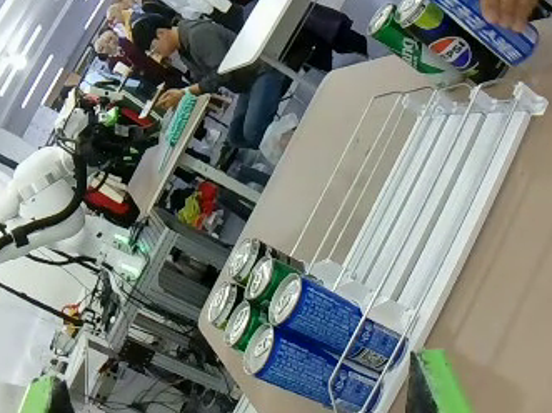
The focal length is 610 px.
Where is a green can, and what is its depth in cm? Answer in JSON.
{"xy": [386, 29], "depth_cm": 70.1}
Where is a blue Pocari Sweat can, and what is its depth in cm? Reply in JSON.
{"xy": [301, 368], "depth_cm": 54.0}
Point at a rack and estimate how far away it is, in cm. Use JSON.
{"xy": [401, 232], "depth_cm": 69.8}
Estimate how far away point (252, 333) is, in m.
0.61
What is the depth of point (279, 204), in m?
1.12
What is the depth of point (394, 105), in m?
0.88
